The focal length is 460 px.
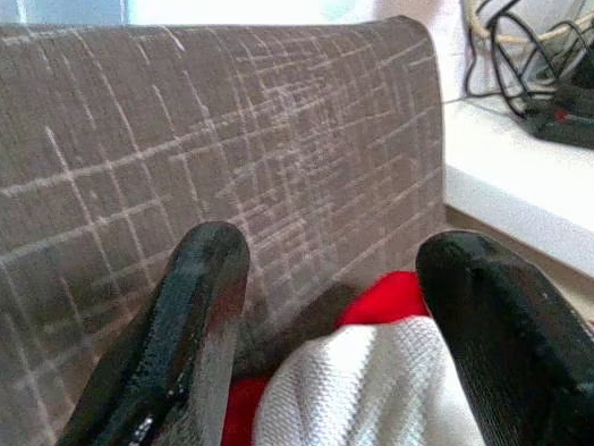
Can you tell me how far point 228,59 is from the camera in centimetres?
22.1

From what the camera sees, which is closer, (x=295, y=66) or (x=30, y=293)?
(x=30, y=293)

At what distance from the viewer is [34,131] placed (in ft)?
0.507

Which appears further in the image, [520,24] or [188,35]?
[520,24]

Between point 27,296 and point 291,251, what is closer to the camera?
point 27,296

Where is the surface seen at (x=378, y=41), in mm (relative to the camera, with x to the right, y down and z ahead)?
(54, -121, 303)

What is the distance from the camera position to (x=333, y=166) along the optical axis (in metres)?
0.271

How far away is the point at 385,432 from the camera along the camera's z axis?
0.129 metres

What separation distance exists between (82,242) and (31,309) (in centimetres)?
2.8

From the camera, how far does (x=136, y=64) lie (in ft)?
0.614

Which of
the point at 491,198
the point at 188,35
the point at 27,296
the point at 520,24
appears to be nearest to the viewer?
the point at 27,296

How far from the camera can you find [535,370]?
0.198 ft

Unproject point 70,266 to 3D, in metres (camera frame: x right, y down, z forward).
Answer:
(-0.082, 0.016, 0.167)

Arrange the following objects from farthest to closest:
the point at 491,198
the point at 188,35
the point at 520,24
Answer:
1. the point at 520,24
2. the point at 491,198
3. the point at 188,35

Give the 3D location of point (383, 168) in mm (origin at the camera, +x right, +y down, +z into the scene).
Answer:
(58, -36, 305)

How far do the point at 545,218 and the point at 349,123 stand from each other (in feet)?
0.624

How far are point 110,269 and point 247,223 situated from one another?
72 mm

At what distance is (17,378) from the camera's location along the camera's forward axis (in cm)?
15.8

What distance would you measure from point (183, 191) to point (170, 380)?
0.149 metres

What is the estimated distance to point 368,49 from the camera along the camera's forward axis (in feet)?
0.965

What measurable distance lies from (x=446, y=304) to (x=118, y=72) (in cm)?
15.4

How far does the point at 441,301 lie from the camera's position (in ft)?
0.306

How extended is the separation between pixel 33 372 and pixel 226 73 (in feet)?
0.485
